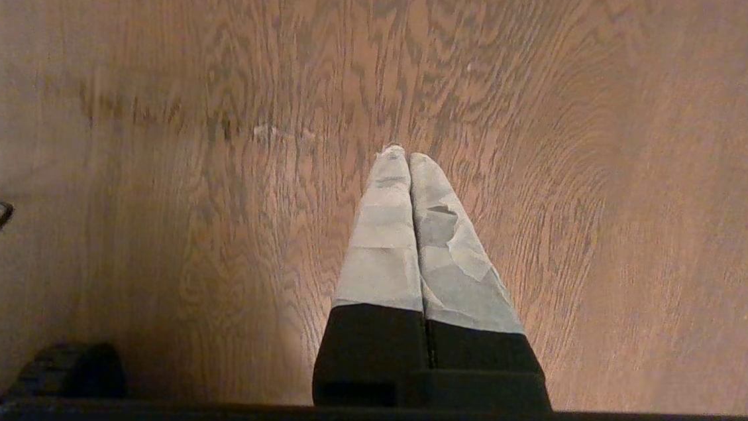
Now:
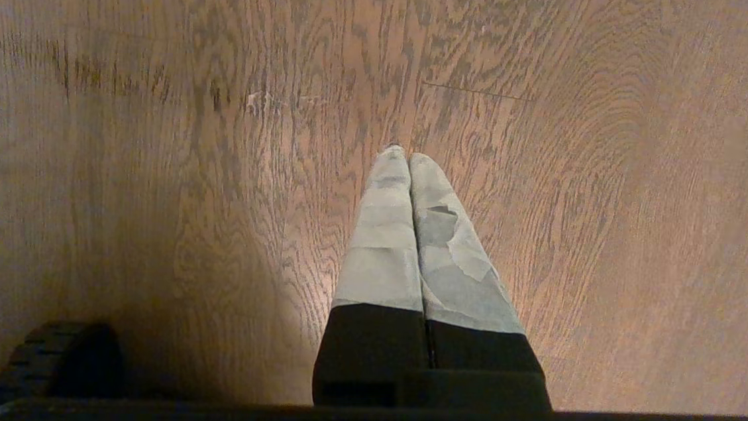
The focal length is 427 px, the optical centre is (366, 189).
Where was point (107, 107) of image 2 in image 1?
[126, 136]
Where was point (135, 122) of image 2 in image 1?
[151, 151]
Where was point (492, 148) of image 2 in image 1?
[481, 175]
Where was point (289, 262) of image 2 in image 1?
[291, 285]
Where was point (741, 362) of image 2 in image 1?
[732, 384]
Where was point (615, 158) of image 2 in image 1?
[595, 184]
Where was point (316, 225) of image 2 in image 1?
[317, 248]
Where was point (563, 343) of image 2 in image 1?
[557, 366]
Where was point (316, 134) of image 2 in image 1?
[318, 162]
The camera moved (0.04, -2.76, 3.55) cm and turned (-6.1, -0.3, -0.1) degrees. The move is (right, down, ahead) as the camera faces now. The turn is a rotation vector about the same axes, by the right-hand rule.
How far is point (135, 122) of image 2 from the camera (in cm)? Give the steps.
In image 1: (151, 151)
Lens distortion: small
Without the rotation = (151, 151) rotated by (6.1, 0.3, 0.1) degrees = (151, 104)
Parallax in y = 104 - 122 = -18 px
Pixels from centre = 104 - 189 = -85 px
Depth = (focal length * move down - pixels from centre * move ahead) / parallax = (427 * (-2.76) - (-85) * 3.55) / (-18) = (-1178.52 - (-301.75)) / (-18) = -876.77 / (-18) = 48.7 cm
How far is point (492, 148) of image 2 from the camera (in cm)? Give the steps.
In image 1: (481, 175)
Lens distortion: small
Without the rotation = (481, 175) rotated by (6.1, 0.3, 0.1) degrees = (485, 129)
Parallax in y = 129 - 148 = -19 px
Pixels from centre = 129 - 189 = -60 px
Depth = (focal length * move down - pixels from centre * move ahead) / parallax = (427 * (-2.76) - (-60) * 3.55) / (-19) = (-1178.52 - (-213)) / (-19) = -965.52 / (-19) = 50.8 cm
